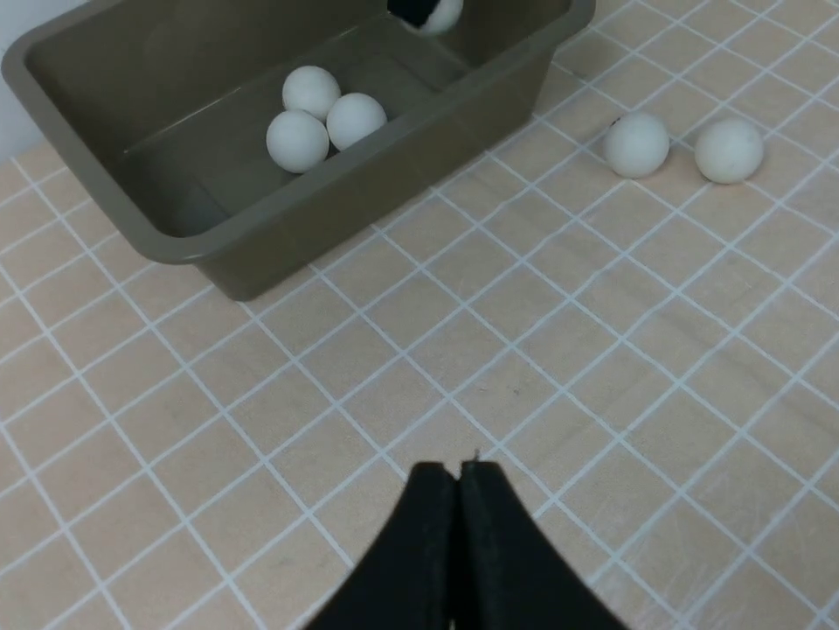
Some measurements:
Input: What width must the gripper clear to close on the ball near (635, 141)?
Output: 4.0cm
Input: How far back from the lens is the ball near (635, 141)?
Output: 48.2cm
